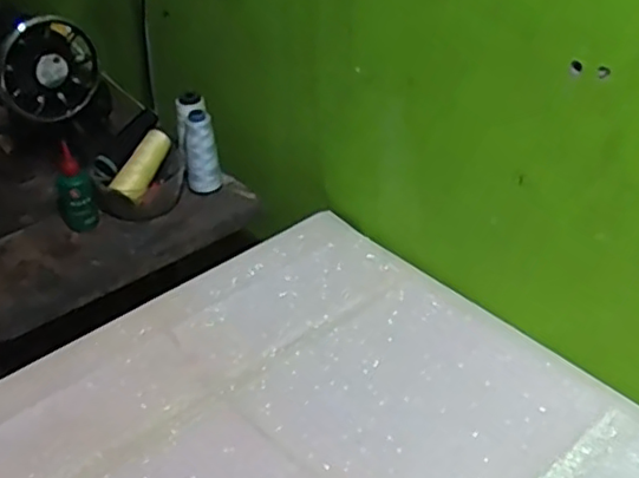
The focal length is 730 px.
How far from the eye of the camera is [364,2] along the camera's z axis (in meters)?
0.741

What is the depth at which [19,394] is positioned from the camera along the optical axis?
2.282 ft

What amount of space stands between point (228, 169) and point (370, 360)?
1.281 ft

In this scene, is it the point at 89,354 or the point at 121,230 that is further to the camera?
the point at 121,230

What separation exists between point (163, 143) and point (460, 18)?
1.467 ft

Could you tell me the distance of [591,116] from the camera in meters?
0.606

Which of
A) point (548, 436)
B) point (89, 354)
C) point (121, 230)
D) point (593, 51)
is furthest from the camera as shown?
point (121, 230)

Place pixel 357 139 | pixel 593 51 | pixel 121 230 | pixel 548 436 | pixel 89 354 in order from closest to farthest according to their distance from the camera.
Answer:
pixel 593 51
pixel 548 436
pixel 89 354
pixel 357 139
pixel 121 230

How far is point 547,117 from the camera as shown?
0.640 metres

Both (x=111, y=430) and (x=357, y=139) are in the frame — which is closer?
(x=111, y=430)

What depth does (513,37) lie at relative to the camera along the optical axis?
634 millimetres

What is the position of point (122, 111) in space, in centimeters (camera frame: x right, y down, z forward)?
(-28.8, -18.6, 105.4)

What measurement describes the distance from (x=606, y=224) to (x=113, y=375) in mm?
486

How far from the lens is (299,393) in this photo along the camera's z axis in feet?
2.308

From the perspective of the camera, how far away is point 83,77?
94.5 centimetres

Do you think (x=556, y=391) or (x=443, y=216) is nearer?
(x=556, y=391)

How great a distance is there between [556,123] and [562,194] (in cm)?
6.7

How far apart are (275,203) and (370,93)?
23.1 centimetres

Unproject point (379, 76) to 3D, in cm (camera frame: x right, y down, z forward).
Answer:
(6.2, -17.0, 77.0)

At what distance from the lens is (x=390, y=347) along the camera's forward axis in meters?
0.758

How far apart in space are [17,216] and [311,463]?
566 mm

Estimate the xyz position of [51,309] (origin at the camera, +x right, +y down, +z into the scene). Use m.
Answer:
(-0.313, 0.083, 0.829)

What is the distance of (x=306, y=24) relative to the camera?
2.748 feet
